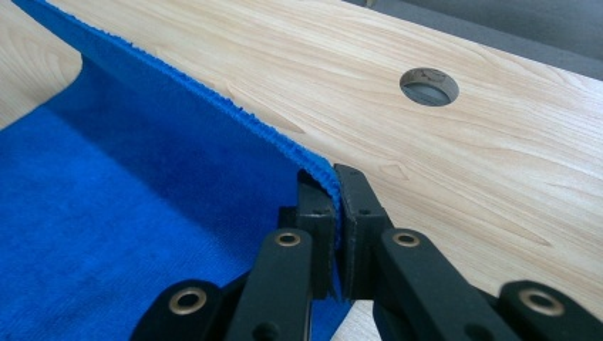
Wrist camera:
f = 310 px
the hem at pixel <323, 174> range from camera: 9.6 cm
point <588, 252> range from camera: 18.6 cm
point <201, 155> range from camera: 22.9 cm
